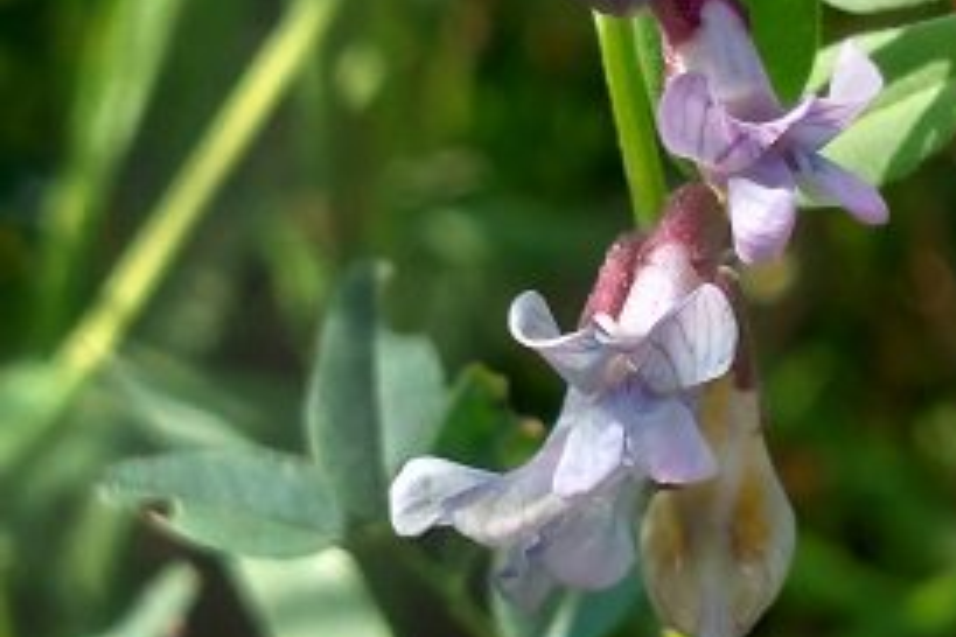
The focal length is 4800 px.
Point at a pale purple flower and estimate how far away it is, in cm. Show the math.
Position in the image: (593, 425)
Endpoints: (499, 579), (695, 204)
Apparent size = √((695 - 499)² + (579 - 204)²) = 423 px
True size ≈ 1.7 cm
Depth = focal length · true size / apparent size = 4800 · 1.7 / 423 = 19.3 cm
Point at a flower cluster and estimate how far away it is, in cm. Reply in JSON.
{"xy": [681, 274], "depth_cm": 19.6}
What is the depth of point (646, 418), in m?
0.191
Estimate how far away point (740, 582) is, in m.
0.206
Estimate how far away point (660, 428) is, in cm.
19.1
